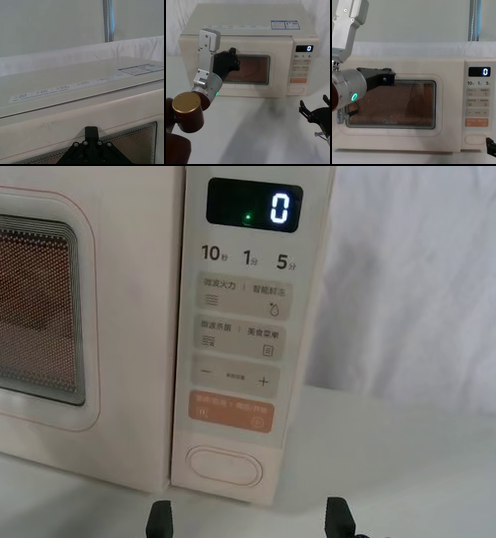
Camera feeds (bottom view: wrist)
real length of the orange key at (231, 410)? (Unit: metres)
0.06 m
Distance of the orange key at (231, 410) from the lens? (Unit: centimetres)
27 cm
